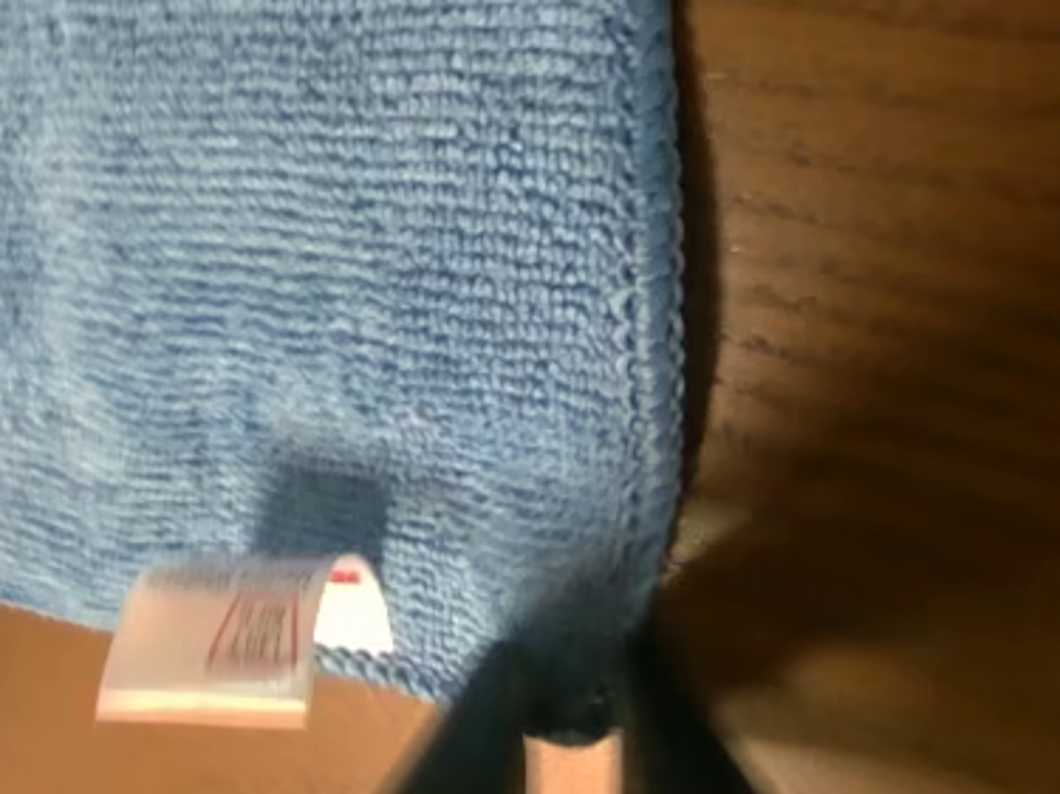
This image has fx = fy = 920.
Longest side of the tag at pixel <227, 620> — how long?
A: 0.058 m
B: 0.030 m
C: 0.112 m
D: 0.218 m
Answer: B
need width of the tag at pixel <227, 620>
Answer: 0.017 m.
